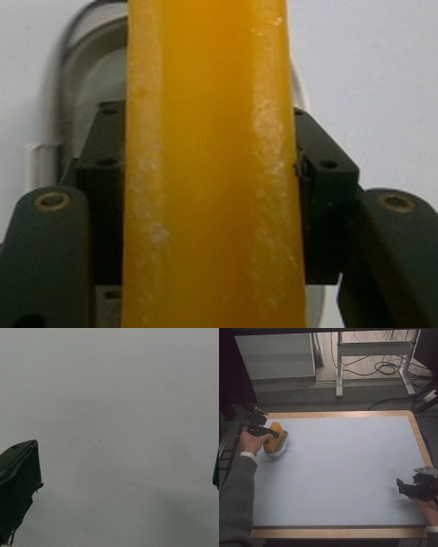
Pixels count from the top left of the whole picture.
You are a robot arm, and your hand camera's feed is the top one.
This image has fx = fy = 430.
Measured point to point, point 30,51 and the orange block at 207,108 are 12.6 cm apart.
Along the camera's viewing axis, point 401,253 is 6.7 cm out.
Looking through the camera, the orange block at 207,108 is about 8.2 cm away.
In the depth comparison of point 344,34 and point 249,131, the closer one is point 249,131.
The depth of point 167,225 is 7.7 cm.
